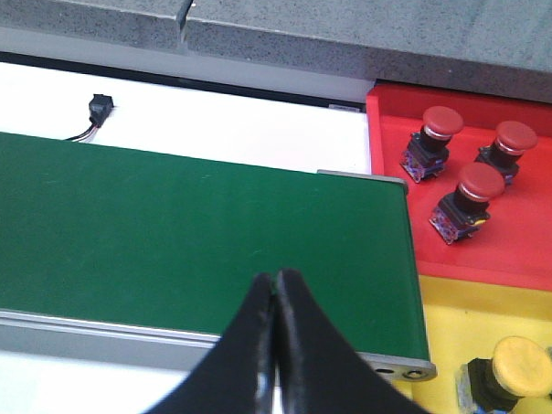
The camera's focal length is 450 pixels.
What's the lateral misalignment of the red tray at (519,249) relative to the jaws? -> 9.0 in right
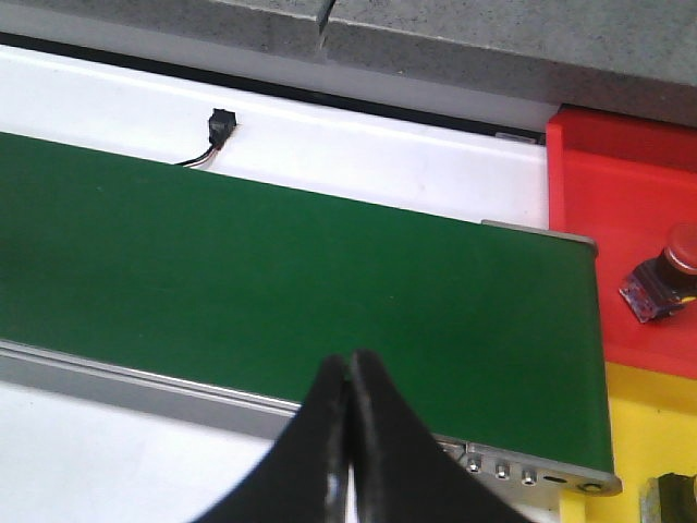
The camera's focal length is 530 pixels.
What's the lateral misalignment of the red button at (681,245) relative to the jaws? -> 8.5 in right
